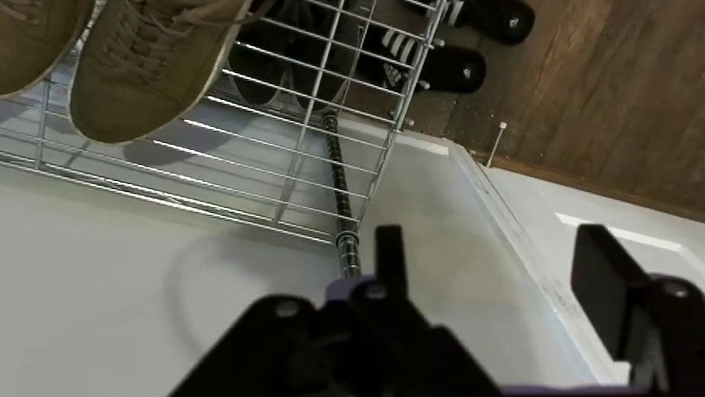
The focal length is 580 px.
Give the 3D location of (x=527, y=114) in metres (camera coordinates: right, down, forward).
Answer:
(0.411, -0.197, 1.347)

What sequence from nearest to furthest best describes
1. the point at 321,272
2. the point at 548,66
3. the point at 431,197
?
the point at 321,272
the point at 431,197
the point at 548,66

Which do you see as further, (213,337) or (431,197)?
(431,197)

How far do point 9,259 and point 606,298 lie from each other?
20.69 inches

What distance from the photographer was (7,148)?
0.660m

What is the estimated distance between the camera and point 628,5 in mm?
1249

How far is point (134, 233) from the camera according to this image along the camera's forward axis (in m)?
0.611

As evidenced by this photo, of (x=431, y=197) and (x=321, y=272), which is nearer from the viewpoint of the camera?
(x=321, y=272)

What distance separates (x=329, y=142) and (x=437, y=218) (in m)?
0.211

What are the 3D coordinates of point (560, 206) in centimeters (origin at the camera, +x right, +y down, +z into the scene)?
(44.2, 1.8, 120.9)

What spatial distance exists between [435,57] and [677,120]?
669 millimetres

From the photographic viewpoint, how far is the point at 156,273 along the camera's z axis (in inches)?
22.18

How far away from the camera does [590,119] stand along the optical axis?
4.500ft

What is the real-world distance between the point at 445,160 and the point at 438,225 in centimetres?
36.4

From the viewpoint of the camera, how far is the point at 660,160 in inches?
57.15

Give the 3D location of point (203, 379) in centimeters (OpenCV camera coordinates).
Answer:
(-2.5, 3.0, 9.8)

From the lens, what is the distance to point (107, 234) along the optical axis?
59.5 cm

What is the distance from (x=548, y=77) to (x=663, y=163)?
42.7 centimetres

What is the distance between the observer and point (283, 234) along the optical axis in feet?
2.273

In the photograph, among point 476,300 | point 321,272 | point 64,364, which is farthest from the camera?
point 476,300

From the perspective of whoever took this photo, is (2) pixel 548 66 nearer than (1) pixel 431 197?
No

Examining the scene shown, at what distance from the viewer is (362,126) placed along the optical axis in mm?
1167

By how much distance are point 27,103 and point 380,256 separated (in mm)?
690
